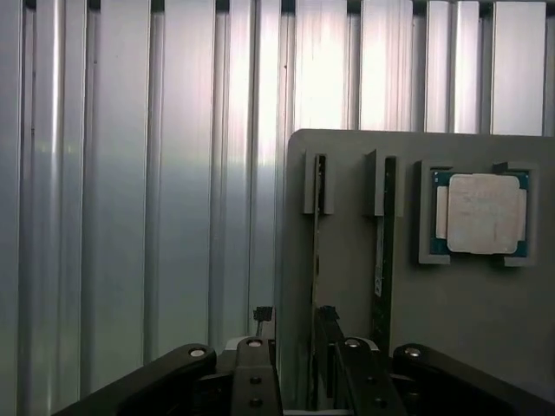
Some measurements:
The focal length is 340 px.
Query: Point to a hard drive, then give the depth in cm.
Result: Hard drive not visible
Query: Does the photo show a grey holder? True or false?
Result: True
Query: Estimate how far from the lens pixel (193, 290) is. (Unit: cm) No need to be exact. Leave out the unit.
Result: 20
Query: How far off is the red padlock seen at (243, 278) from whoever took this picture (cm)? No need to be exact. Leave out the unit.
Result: Red padlock not visible
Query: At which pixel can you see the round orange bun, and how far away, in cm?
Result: No round orange bun visible
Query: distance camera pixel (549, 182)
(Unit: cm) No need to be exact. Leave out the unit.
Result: 19
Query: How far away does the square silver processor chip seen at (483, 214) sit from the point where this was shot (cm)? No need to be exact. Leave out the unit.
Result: 18
